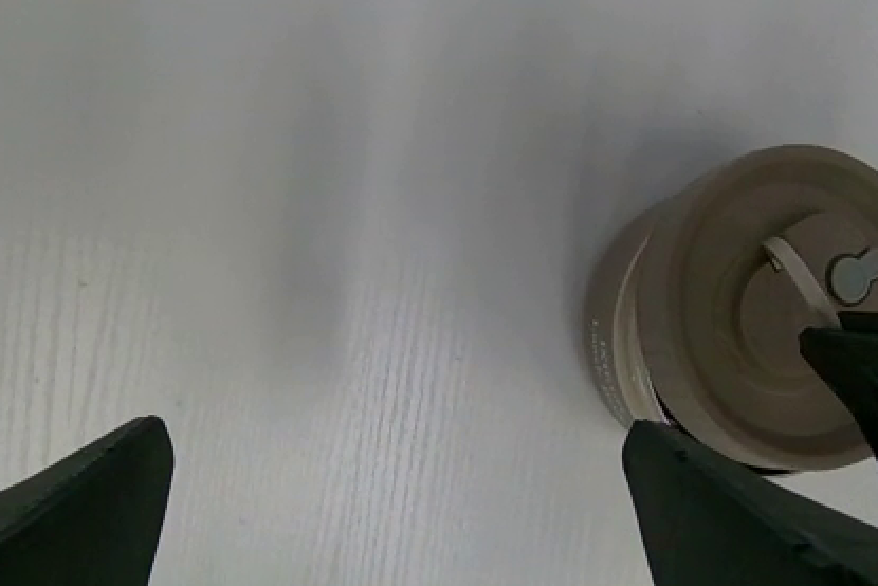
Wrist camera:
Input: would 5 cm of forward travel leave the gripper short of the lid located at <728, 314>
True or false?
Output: True.
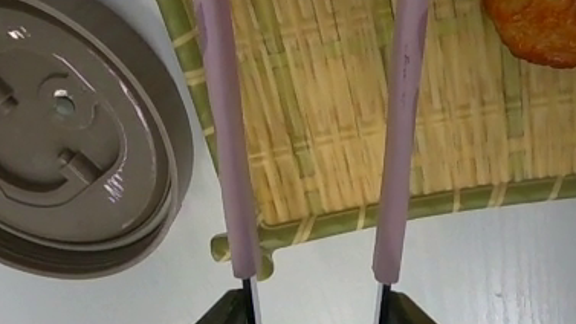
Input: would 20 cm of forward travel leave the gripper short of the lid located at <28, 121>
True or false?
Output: False.
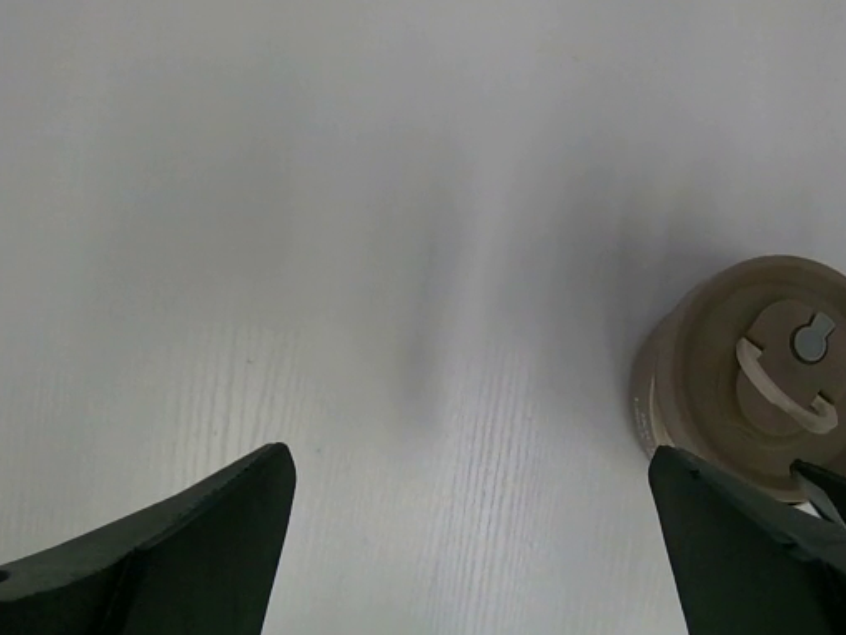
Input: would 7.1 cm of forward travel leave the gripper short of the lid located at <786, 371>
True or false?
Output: True.
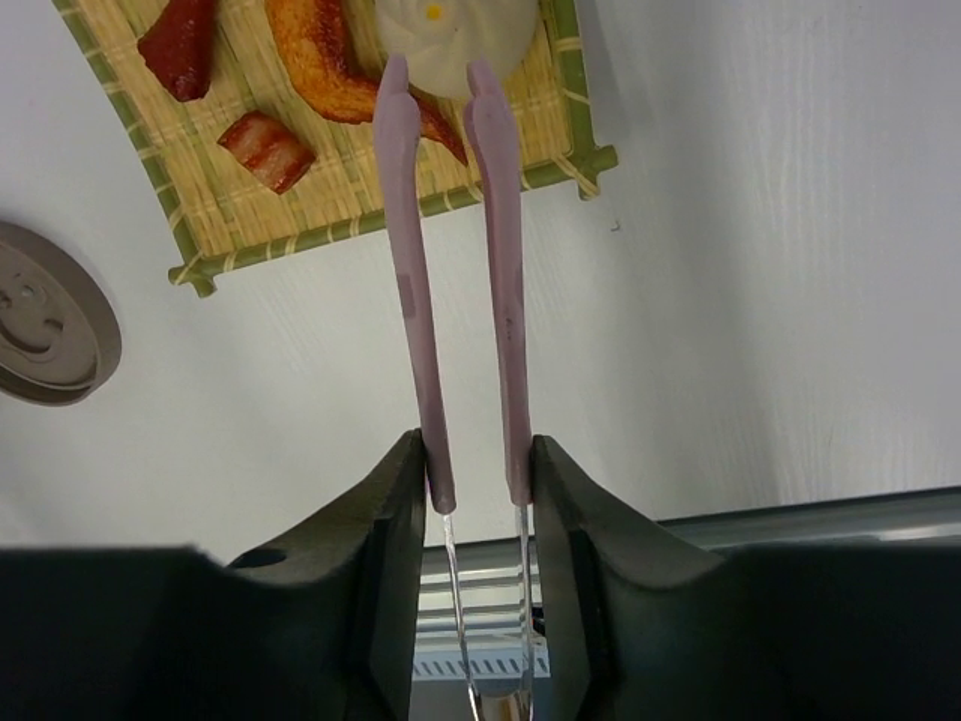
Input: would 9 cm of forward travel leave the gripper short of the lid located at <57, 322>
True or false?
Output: True.
